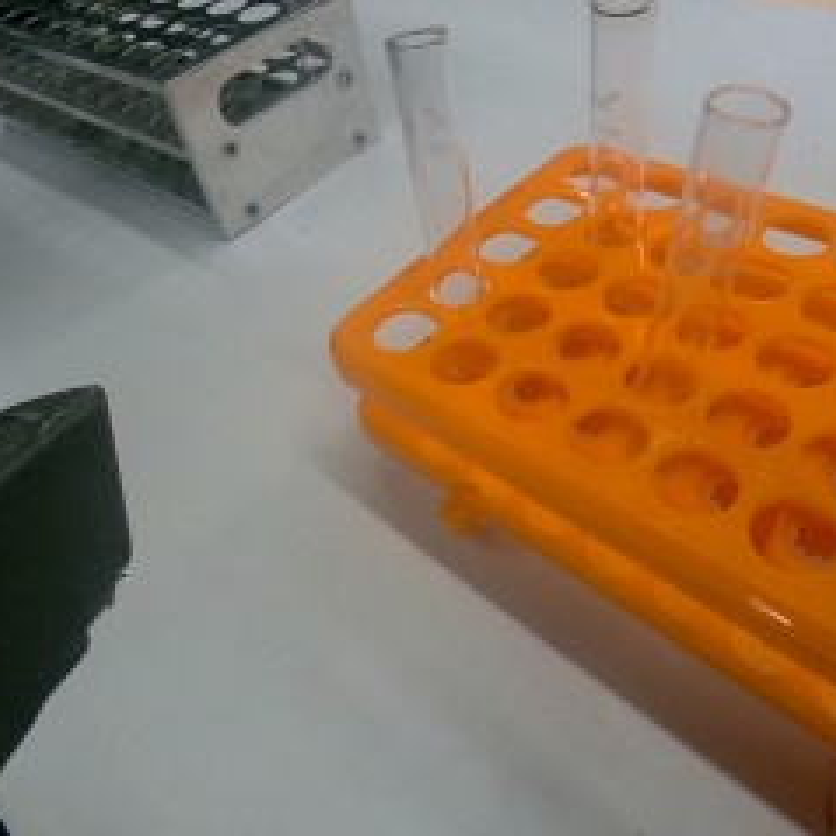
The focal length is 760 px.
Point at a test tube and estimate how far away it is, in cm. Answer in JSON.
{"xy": [746, 113], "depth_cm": 13.2}
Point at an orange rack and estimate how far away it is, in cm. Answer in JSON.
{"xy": [687, 491], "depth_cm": 16.6}
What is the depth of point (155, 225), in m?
0.37
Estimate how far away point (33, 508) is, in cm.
7.1
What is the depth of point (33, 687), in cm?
7.0
